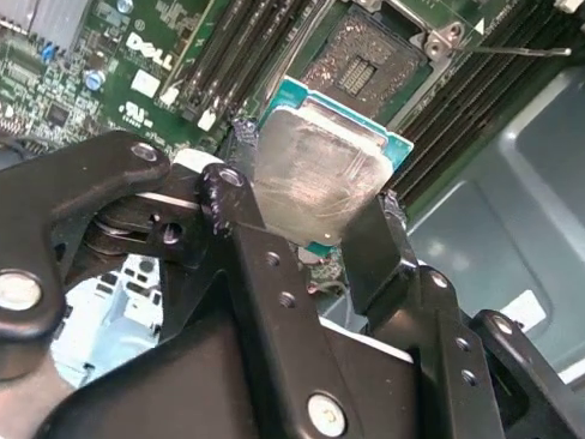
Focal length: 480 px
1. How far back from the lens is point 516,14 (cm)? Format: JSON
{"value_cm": 24.1}
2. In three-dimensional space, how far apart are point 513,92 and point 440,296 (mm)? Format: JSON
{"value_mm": 196}
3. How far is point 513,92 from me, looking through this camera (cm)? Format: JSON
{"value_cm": 26.6}
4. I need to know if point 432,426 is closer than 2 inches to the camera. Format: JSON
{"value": false}
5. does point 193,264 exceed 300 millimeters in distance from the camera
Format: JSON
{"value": false}
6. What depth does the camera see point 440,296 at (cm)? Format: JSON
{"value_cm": 11.4}
